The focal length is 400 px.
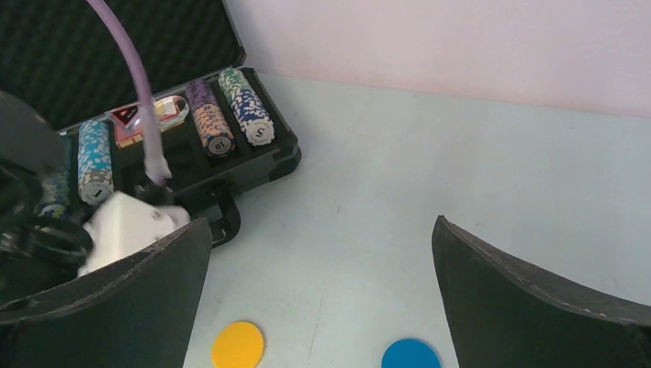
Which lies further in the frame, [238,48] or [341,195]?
[238,48]

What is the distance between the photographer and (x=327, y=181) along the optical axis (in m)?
0.50

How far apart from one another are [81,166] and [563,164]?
0.57 meters

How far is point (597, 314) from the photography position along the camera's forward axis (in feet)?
0.22

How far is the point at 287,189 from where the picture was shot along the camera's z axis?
49.8 centimetres

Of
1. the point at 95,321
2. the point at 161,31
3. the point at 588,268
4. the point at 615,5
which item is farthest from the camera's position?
the point at 161,31

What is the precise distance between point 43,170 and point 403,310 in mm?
306

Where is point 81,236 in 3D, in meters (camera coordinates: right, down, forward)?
(-0.162, 0.035, 0.260)

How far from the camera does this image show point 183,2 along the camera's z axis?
561 millimetres

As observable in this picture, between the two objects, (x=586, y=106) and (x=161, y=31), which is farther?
(x=161, y=31)

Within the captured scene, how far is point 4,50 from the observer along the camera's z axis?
0.51m

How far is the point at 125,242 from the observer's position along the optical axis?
0.23m

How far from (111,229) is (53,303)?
0.18m

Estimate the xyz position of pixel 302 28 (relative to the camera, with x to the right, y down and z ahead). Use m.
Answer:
(-0.035, -0.236, 0.601)

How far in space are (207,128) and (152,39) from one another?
0.19m

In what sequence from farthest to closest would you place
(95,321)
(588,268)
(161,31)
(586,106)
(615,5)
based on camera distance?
(161,31) → (586,106) → (615,5) → (588,268) → (95,321)

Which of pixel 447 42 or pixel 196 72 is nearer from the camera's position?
pixel 447 42

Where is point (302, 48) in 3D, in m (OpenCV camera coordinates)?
(-0.036, -0.216, 0.628)

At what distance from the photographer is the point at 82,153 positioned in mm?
496

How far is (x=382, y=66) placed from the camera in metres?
0.59

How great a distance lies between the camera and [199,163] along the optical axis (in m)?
0.47

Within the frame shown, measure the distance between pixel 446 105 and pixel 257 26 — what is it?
0.32 meters

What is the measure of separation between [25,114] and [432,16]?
459mm
